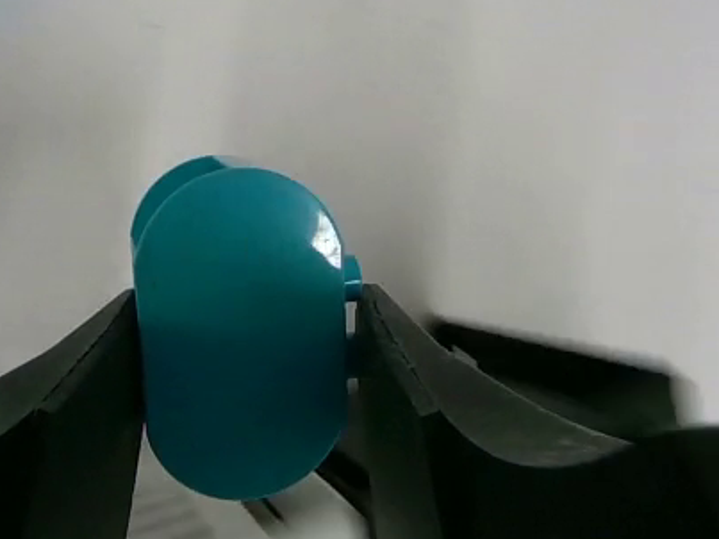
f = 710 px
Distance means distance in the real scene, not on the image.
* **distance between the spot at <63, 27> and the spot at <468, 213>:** 0.206 m
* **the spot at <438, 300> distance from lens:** 0.349 m
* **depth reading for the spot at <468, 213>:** 0.356 m
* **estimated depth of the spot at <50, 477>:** 0.080 m
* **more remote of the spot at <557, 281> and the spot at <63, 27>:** the spot at <557, 281>
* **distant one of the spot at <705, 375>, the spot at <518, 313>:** the spot at <705, 375>
